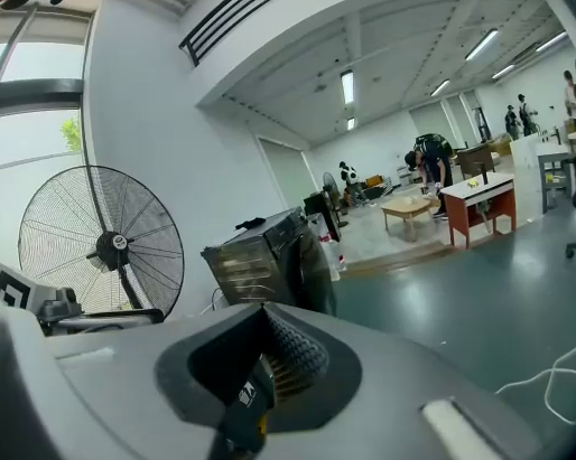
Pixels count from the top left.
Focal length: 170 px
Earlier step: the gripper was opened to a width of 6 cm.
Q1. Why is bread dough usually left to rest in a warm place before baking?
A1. Resting in warmth lets the yeast produce gas so that the dough rises.

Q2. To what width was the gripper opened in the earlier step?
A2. 6 cm

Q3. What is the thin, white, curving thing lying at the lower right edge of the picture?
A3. It is a white cable.

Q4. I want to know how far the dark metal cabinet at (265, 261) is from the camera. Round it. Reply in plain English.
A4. Close to 0.8 m.

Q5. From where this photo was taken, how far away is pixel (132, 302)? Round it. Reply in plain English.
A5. It's roughly 0.6 m from the lens.

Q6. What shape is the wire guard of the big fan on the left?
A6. The fan's wire guard is round.

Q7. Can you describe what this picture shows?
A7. It is a wide, tilted view of a bright indoor workspace with a large fan by a window, a dark boxy object, tables, and a person bending over in the background.

